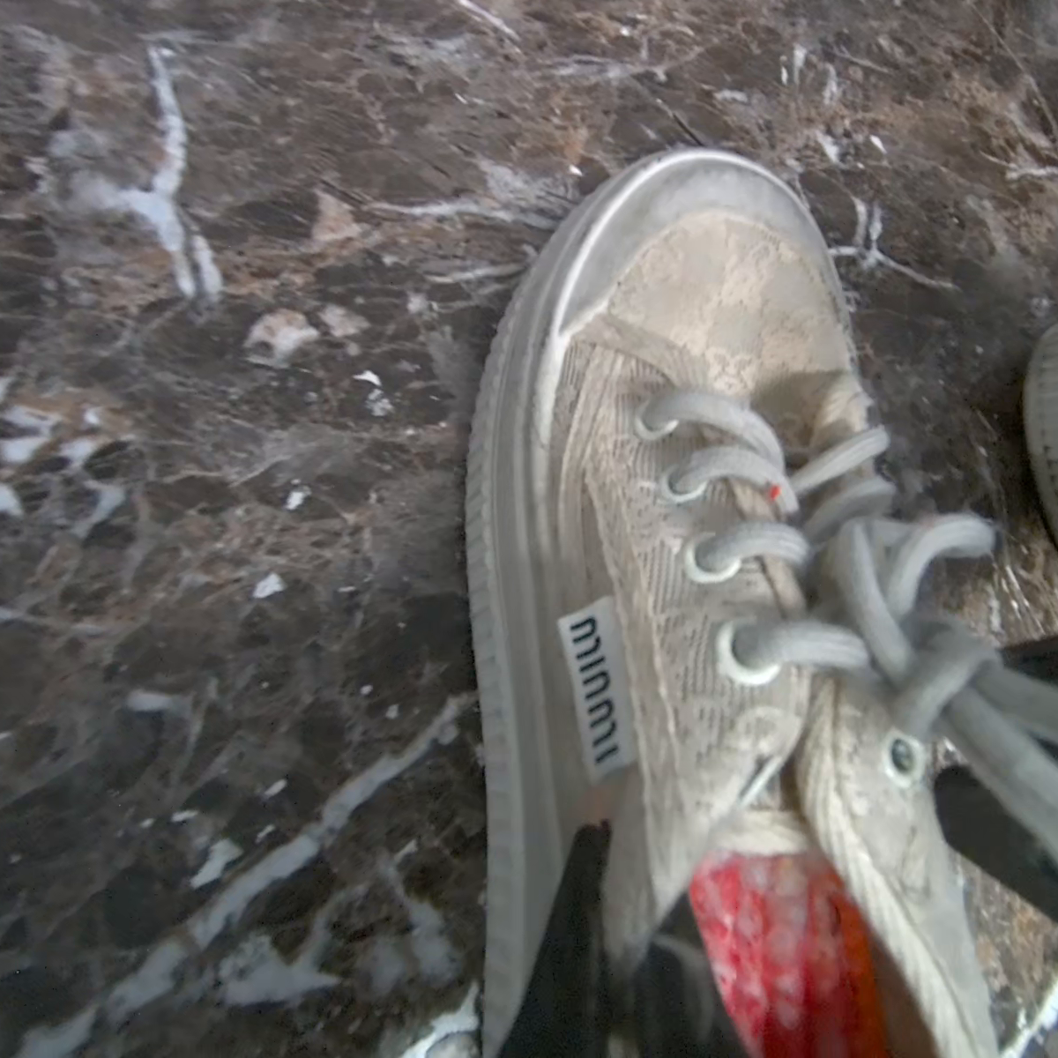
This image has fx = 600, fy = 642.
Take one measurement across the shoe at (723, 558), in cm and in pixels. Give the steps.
True size: about 15.3 cm
Opposite edges: (710, 151), (735, 926)
Size in pixels = sqrt((735 - 710)^2 + (926 - 151)^2) = 775 px
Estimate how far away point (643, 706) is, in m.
0.084
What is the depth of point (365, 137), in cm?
17.2
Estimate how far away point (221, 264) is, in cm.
14.8
